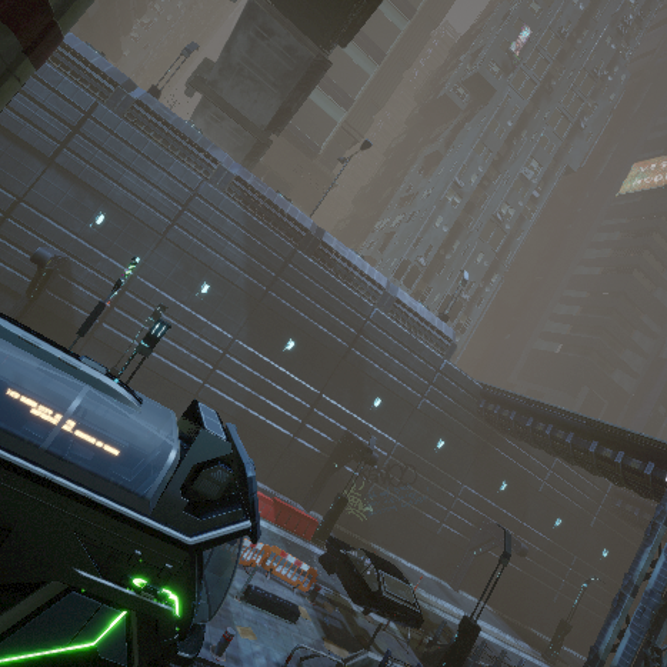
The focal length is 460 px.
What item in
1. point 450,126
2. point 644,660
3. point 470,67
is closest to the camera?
point 644,660

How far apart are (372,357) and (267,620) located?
630 inches

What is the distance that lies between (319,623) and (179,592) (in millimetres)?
9860

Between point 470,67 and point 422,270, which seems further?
point 470,67

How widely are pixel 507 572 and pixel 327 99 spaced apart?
4161 centimetres

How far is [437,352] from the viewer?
97.8 ft

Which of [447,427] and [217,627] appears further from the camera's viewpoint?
[447,427]

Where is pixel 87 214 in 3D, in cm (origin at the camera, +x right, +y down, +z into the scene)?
(-1200, -583, 2159)

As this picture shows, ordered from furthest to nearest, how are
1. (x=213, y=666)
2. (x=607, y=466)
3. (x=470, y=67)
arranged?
(x=470, y=67) > (x=607, y=466) > (x=213, y=666)

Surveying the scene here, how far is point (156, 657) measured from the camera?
25.8 feet

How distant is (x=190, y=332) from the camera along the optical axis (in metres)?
23.9

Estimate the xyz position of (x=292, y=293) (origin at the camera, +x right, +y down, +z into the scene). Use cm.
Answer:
(-236, -233, 2547)

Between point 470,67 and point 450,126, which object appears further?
point 450,126

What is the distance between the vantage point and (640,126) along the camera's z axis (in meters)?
66.3

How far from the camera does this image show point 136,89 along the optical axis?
22456 millimetres

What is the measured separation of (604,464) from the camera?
874 inches

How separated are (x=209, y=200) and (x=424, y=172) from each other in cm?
3853

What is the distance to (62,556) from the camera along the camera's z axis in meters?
6.74

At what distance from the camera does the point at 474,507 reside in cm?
3194

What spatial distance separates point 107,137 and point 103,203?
3.18 metres

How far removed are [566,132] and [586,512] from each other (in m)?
38.3

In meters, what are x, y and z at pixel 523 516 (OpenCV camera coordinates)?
(13.25, 12.63, 33.55)

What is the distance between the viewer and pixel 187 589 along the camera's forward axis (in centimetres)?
756
